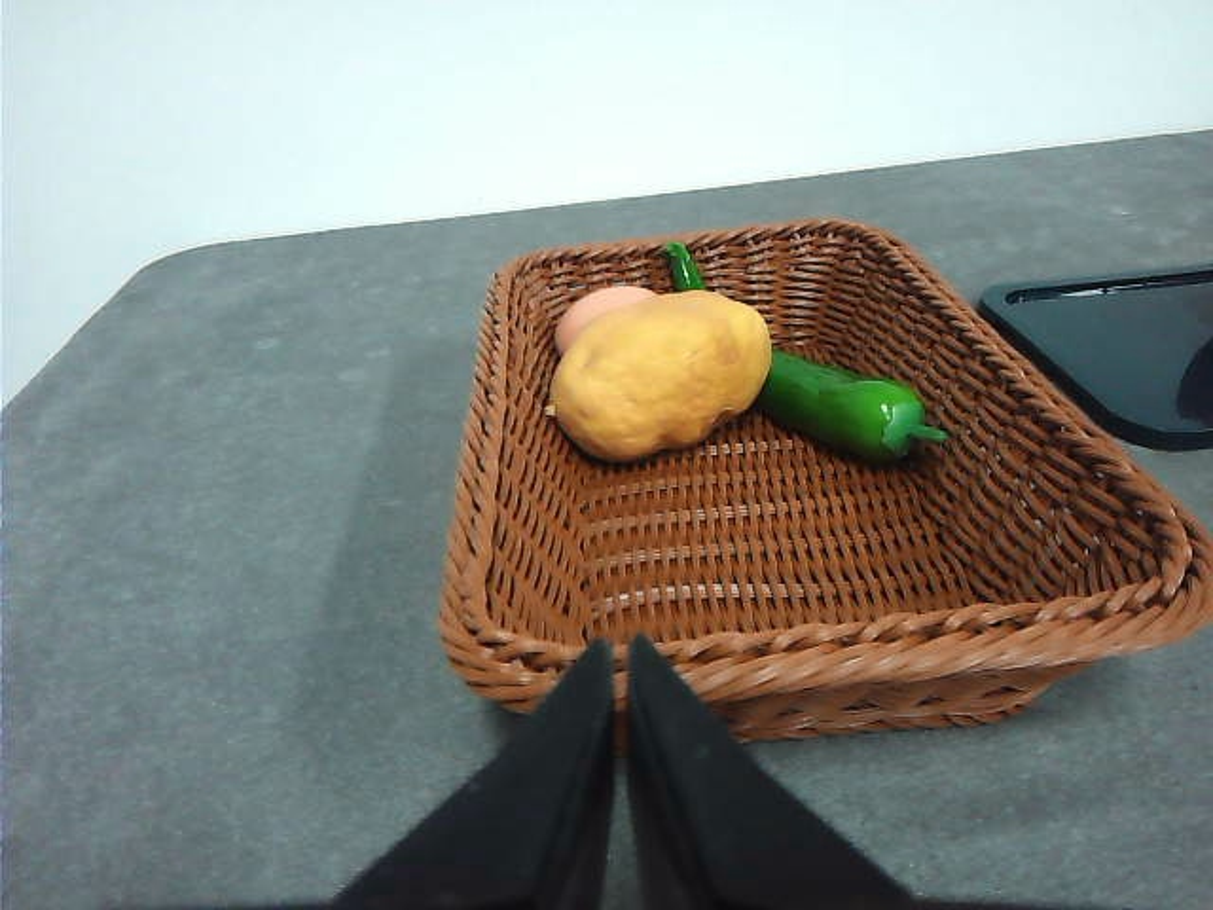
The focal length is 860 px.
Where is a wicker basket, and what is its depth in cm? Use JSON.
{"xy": [1064, 548], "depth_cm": 25.2}
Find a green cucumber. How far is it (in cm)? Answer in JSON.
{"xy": [836, 404], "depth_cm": 33.4}
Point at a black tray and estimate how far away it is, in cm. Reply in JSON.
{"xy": [1119, 353], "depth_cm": 42.1}
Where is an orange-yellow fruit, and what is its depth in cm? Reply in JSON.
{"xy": [660, 372], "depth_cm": 32.8}
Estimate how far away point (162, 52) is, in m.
0.606
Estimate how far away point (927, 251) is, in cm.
56.2
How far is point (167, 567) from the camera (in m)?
0.341
